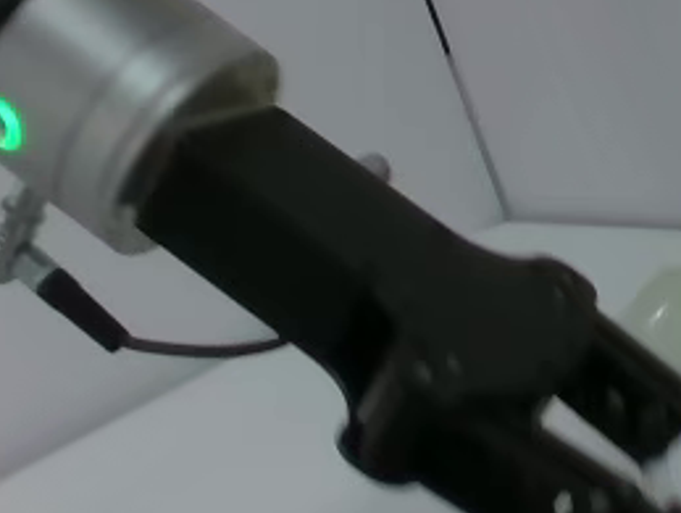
hey which is further back, the surface at 411,140 or the surface at 640,3 surface at 411,140
How much farther off is the surface at 27,432 than the surface at 14,22 (centimetres)? Leave out the unit. 57.4
Which is closer to the camera if you compare the surface at 379,130 and the surface at 187,159? surface at 187,159
what is distance of the surface at 387,51 to the camera
Report lengths in centimetres. Leave out the unit. 101.4
